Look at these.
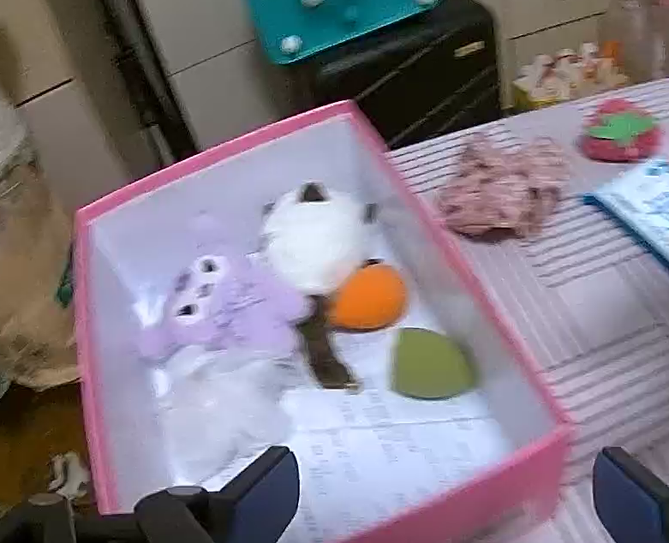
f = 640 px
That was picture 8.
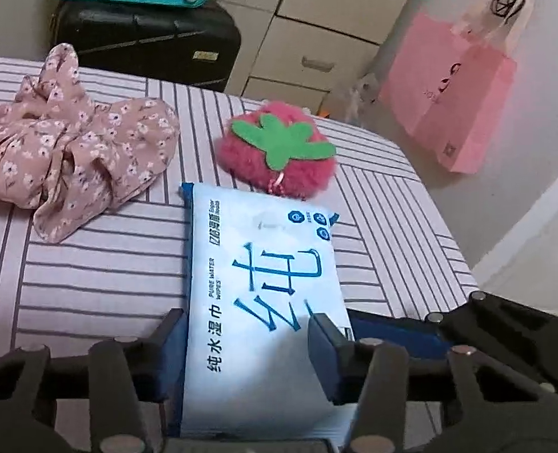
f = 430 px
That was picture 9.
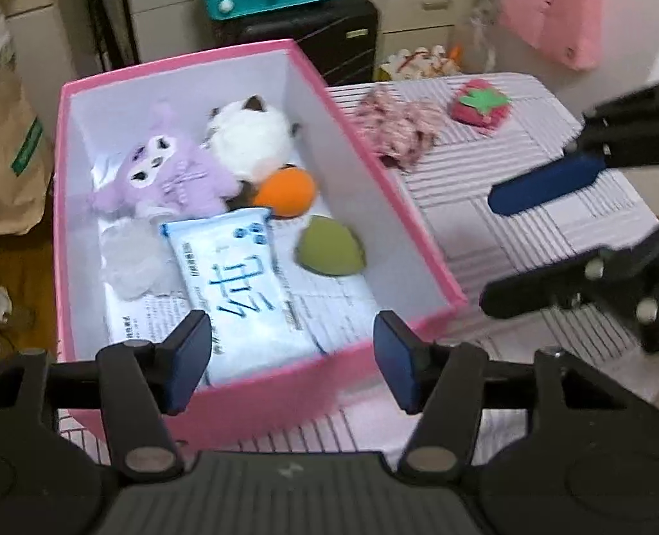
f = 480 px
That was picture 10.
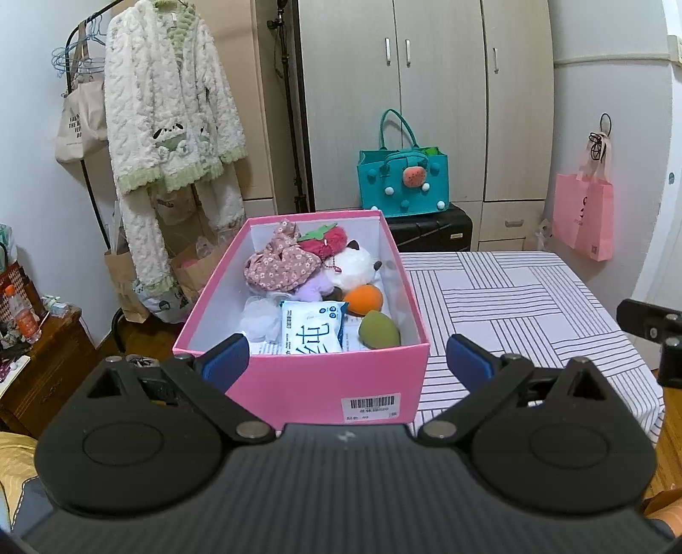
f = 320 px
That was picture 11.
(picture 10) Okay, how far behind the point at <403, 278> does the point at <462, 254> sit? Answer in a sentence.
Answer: The point at <462, 254> is farther by 0.097 m.
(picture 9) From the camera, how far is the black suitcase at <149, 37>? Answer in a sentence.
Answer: I'd estimate 0.666 m.
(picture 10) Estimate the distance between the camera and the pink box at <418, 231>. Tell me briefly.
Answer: Roughly 0.266 m from the viewpoint.
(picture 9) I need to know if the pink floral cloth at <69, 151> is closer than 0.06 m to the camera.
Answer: No
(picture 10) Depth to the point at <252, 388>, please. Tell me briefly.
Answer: 0.214 m from the camera.
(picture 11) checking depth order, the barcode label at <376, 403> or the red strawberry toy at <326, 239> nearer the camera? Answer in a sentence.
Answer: The barcode label is closest.
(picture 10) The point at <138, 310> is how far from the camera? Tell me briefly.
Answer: 0.339 m.
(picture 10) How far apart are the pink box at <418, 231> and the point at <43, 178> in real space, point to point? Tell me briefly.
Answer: Around 1.036 m, point to point.
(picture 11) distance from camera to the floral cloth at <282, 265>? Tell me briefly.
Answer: 0.381 m from the camera.
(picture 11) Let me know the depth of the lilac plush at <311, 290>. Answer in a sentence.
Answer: I'd estimate 0.397 m.
